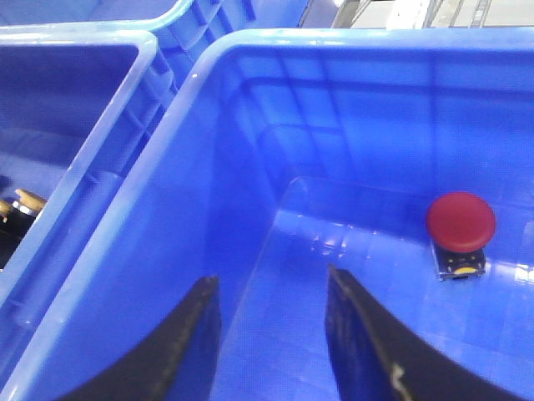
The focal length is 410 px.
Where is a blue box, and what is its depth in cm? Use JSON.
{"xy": [304, 148], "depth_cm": 34.5}
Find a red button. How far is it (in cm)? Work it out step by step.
Position in the image: (460, 220)
Edges: (460, 192), (460, 252)
Size in pixels = 252 - 192 = 60 px
Physical size: about 3.7 cm
Depth = focal length * physical size / size in pixels = 410 * 3.7 / 60 = 25.3 cm
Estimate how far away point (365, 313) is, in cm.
8.8
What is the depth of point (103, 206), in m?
0.27
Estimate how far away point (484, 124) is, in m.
0.25
